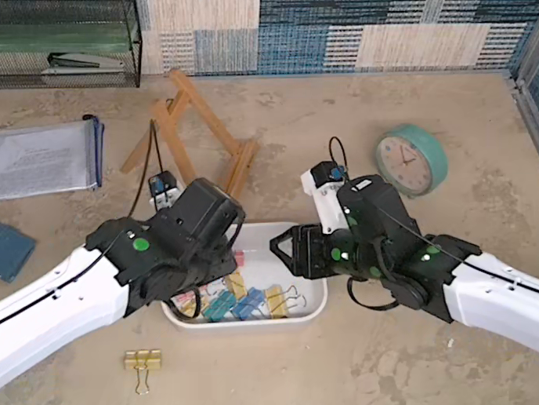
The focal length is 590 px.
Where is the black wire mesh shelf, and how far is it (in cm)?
(65, 30), 115.1 cm
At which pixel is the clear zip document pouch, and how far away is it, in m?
(66, 156), 1.089 m
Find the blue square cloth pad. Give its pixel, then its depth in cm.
(1, 250), 98.0 cm
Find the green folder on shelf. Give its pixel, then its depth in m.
(85, 38), 0.985 m
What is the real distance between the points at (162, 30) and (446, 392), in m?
0.789
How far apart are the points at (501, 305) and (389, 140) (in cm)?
49.0
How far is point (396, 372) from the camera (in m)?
0.860
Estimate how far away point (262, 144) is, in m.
1.121
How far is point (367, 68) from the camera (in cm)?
126.2
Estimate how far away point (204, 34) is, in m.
1.179
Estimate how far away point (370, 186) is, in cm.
67.7
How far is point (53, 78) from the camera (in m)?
1.107
